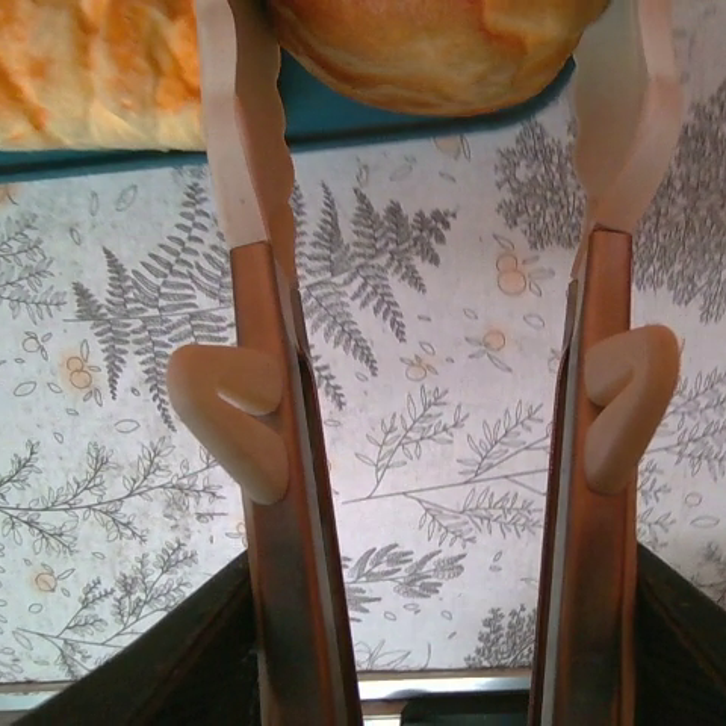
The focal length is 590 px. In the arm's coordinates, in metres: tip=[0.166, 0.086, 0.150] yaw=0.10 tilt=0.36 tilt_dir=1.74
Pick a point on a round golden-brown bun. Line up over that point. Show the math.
Round golden-brown bun: at (407, 56)
Spot straight below the gripper: (446, 407)
Offset right in the picture ≈ -0.005 m
Offset up in the picture ≈ 0.086 m
Picture right, in the arm's axes = (cos(yaw), sin(yaw)) = (cos(0.10), sin(0.10)) = (0.995, 0.100)
Picture up, in the arm's axes = (-sin(yaw), cos(yaw)) = (-0.100, 0.995)
Move = offset right × picture right + offset up × picture up = -0.005 × (0.995, 0.100) + 0.086 × (-0.100, 0.995) = (-0.014, 0.085) m
New position = tip + move = (0.166, 0.086) + (-0.014, 0.085) = (0.152, 0.171) m
Length of the move = √((-0.014)² + 0.085²) = 0.086 m
Lined up before the move (within 0.02 m)? 0.086 ≥ 0.02, so no
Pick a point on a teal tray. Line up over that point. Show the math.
Teal tray: at (324, 120)
Spot straight below the gripper: (446, 407)
Offset right in the picture ≈ -0.044 m
Offset up in the picture ≈ 0.111 m
Picture right, in the arm's axes = (cos(yaw), sin(yaw)) = (cos(0.10), sin(0.10)) = (0.995, 0.100)
Picture up, in the arm's axes = (-sin(yaw), cos(yaw)) = (-0.100, 0.995)
Move = offset right × picture right + offset up × picture up = -0.044 × (0.995, 0.100) + 0.111 × (-0.100, 0.995) = (-0.055, 0.106) m
New position = tip + move = (0.166, 0.086) + (-0.055, 0.106) = (0.111, 0.192) m
Length of the move = √((-0.055)² + 0.106²) = 0.119 m
Lined up before the move (within 0.02 m)? 0.119 ≥ 0.02, so no
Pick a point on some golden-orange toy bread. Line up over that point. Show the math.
Golden-orange toy bread: at (41, 74)
Spot straight below the gripper: (446, 407)
Offset right in the picture ≈ -0.120 m
Offset up in the picture ≈ 0.113 m
Picture right, in the arm's axes = (cos(yaw), sin(yaw)) = (cos(0.10), sin(0.10)) = (0.995, 0.100)
Picture up, in the arm's axes = (-sin(yaw), cos(yaw)) = (-0.100, 0.995)
Move = offset right × picture right + offset up × picture up = -0.120 × (0.995, 0.100) + 0.113 × (-0.100, 0.995) = (-0.131, 0.100) m
New position = tip + move = (0.166, 0.086) + (-0.131, 0.100) = (0.035, 0.186) m
Length of the move = √((-0.131)² + 0.100²) = 0.165 m
Lined up before the move (within 0.02 m)? 0.165 ≥ 0.02, so no
